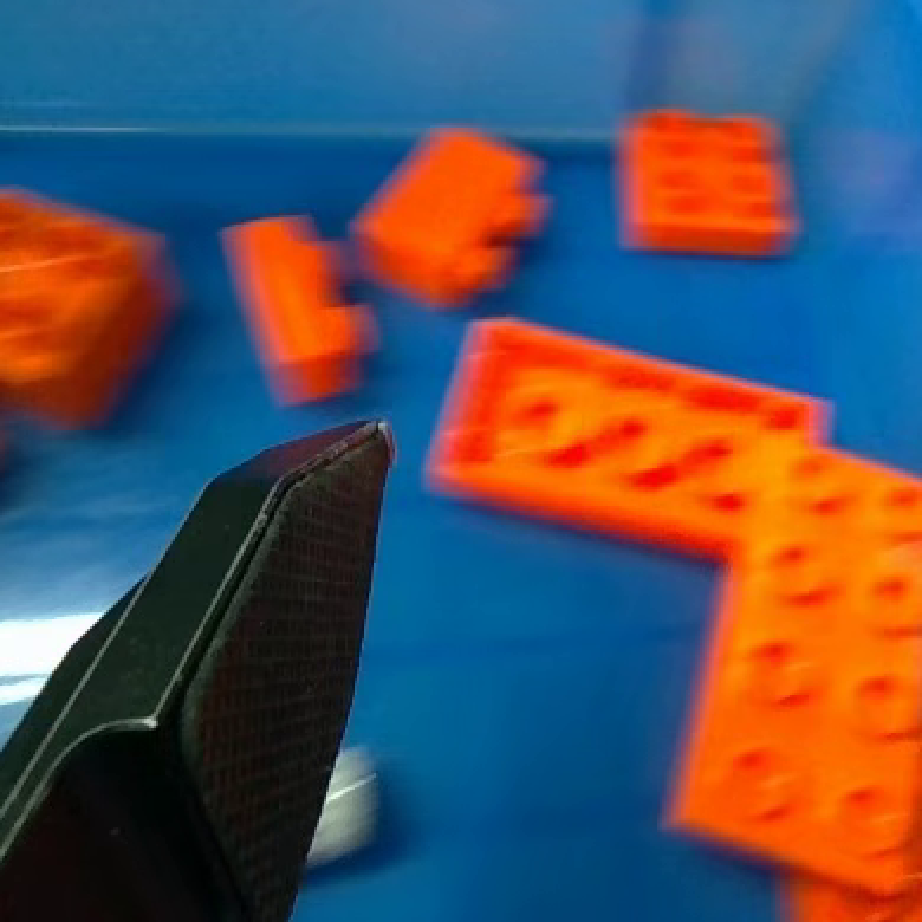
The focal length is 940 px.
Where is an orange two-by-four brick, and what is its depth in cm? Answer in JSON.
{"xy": [568, 429], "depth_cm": 16.4}
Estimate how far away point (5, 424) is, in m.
0.157
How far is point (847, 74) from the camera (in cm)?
18.7
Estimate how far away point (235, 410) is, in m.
0.168
